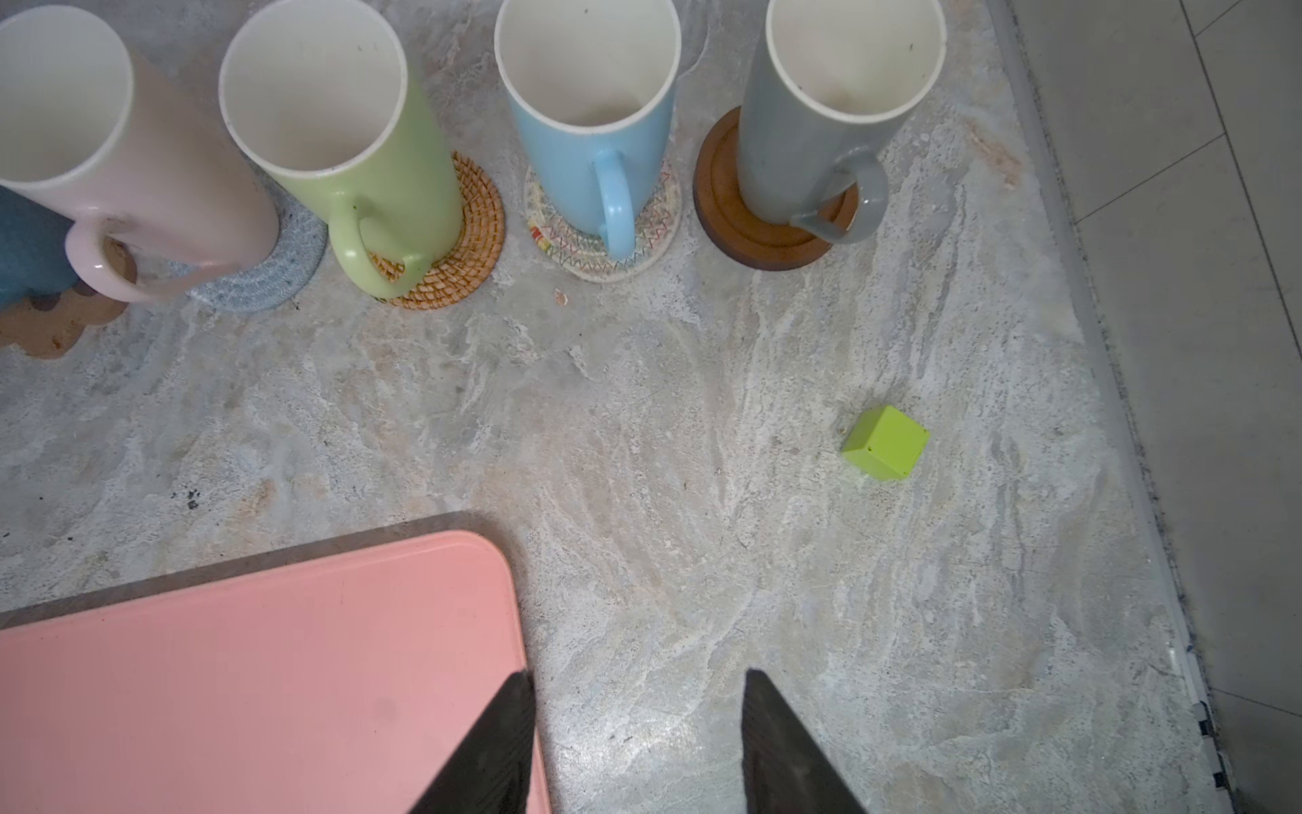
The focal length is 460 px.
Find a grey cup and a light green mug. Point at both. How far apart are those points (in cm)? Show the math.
Grey cup: pixel (847, 63), depth ≈ 24.5 cm
Light green mug: pixel (327, 114), depth ≈ 23.7 cm
Offset across the image ≈ 27.6 cm
Depth offset = 24.5 − 23.7 = 0.8 cm
Distance = √(offset across the image² + depth offset²) = √(27.6² + 0.8²) = 27.6 cm
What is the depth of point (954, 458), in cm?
29.6
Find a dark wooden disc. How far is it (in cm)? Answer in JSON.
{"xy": [766, 247], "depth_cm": 29.9}
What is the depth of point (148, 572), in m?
0.290
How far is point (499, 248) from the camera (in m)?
0.304
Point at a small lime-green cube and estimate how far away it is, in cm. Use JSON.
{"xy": [888, 439], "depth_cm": 26.6}
